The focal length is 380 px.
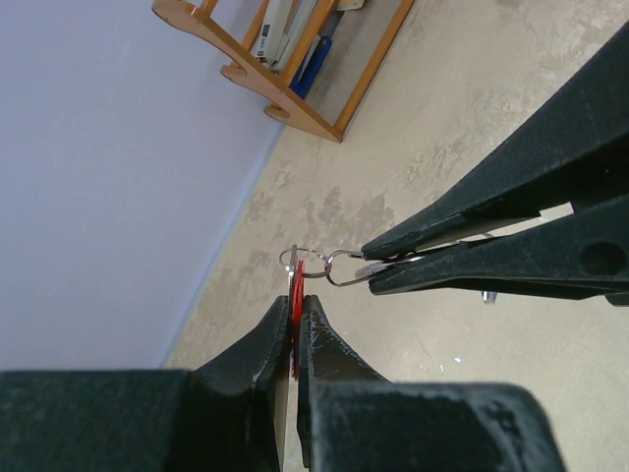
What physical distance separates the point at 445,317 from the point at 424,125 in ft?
0.89

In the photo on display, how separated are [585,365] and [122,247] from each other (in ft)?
2.20

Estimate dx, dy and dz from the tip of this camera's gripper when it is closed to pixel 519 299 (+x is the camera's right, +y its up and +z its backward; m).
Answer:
(0.230, -0.042, -0.273)

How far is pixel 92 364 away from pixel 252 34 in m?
0.65

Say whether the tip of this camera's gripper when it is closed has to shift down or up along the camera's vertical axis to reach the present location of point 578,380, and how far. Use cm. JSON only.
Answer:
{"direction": "down", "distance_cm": 11.4}

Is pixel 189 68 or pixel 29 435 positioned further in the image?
pixel 189 68

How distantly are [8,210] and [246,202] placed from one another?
36.3 cm

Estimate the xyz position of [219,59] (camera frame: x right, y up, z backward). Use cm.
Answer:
(-16.5, 29.7, -62.9)

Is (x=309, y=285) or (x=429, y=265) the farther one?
(x=309, y=285)

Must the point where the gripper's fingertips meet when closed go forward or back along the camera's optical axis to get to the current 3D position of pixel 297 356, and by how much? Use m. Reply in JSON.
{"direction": "back", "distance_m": 0.035}

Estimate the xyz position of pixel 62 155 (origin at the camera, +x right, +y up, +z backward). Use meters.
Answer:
(-0.367, 0.119, -0.539)

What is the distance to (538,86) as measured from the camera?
46.3cm

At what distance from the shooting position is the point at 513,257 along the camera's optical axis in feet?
0.32

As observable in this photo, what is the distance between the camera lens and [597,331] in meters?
0.37

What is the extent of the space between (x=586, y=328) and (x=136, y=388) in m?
0.45

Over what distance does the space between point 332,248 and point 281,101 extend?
229 millimetres

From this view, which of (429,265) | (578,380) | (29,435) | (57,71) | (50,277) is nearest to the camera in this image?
(29,435)

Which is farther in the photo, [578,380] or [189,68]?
[189,68]

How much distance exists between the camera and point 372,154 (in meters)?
0.59

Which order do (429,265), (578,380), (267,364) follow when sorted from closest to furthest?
(267,364) → (429,265) → (578,380)

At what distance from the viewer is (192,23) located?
415 millimetres

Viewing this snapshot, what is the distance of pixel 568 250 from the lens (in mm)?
87

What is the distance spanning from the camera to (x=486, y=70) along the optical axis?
20.02 inches

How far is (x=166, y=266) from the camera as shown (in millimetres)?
726

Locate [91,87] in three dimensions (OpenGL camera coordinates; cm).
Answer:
(-31.8, 21.3, -52.8)

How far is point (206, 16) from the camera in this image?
39.9 centimetres

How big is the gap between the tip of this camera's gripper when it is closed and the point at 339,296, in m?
0.42
